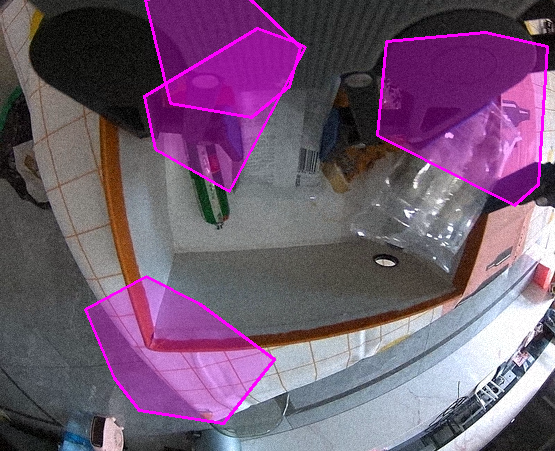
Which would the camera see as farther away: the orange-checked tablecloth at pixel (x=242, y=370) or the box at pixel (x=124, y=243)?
the orange-checked tablecloth

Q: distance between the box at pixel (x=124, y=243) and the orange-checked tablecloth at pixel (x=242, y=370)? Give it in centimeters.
25.3 cm

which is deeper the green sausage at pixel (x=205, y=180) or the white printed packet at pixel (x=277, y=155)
the green sausage

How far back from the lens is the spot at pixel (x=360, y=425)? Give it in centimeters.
100.4 cm

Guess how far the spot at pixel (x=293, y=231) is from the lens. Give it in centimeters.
22.9 cm

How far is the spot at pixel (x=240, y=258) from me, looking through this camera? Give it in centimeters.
20.9 cm

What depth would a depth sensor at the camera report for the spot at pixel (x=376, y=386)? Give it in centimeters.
108.8 cm

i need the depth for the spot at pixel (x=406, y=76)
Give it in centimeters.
5.1 cm

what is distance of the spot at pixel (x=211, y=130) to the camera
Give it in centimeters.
9.5 cm

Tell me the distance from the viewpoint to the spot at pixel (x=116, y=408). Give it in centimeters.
78.3 cm

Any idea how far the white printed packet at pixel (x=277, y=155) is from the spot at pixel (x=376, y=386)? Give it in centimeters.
141.8 cm

